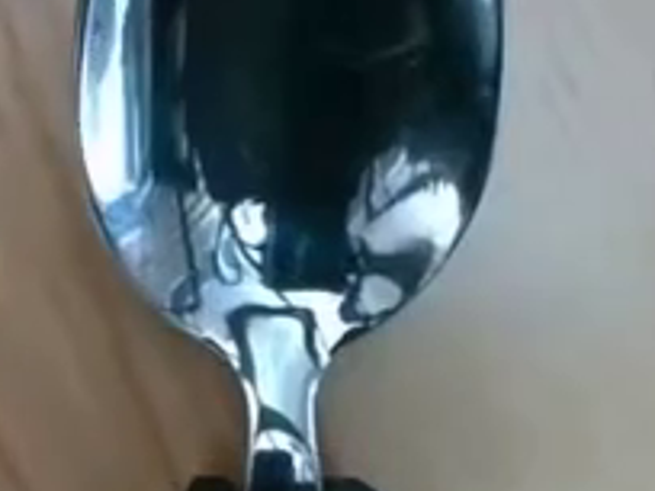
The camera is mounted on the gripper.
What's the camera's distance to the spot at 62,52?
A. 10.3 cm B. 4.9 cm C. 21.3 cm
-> A
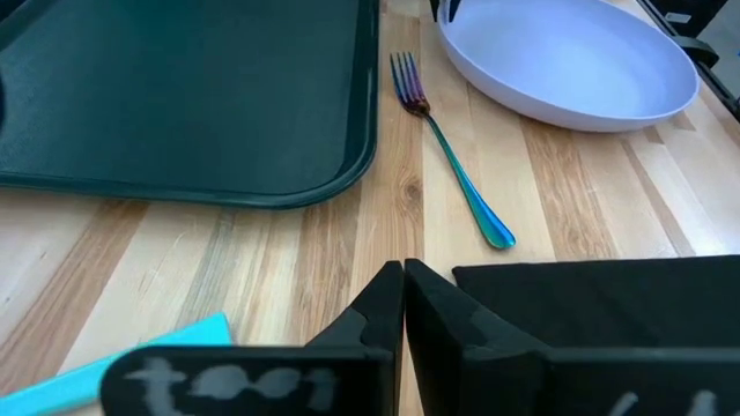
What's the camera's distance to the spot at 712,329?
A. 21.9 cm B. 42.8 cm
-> A
